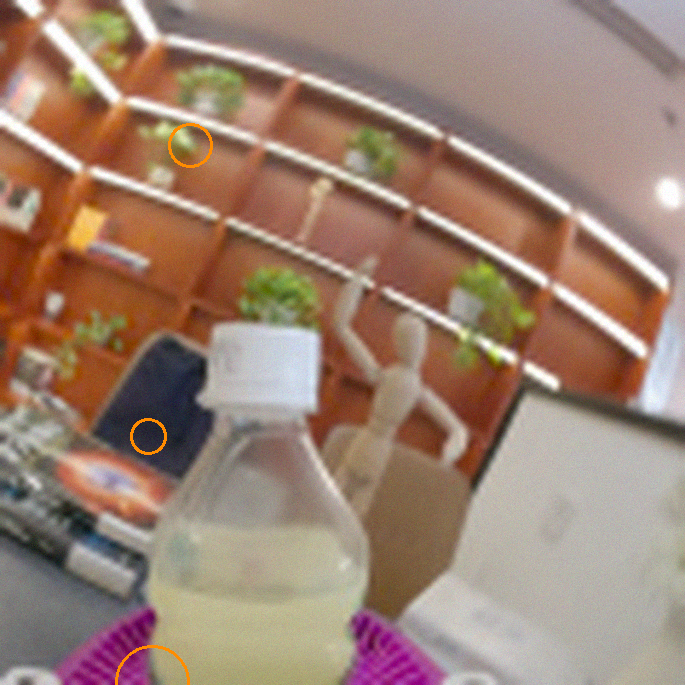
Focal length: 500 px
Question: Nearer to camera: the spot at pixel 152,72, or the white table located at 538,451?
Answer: From the camera's viewpoint, the closer of the spot at pixel 152,72 and the white table located at 538,451 is the white table located at 538,451.

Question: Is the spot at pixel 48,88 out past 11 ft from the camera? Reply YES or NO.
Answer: NO.

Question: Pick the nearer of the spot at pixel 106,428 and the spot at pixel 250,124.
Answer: For the spot at pixel 106,428 versus the spot at pixel 250,124, closer to the camera is the spot at pixel 106,428.

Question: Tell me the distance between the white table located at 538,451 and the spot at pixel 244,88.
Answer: The estimated distance from the spot at pixel 244,88 to the white table located at 538,451 is 7.3 ft.

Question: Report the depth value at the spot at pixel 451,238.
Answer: In this image, the depth of the spot at pixel 451,238 is roughly 8.3 ft.

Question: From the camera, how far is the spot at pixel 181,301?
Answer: The camera is separated from the spot at pixel 181,301 by 7.7 ft.

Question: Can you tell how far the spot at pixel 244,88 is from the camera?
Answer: From where the picture was taken, the spot at pixel 244,88 is about 7.8 ft away.

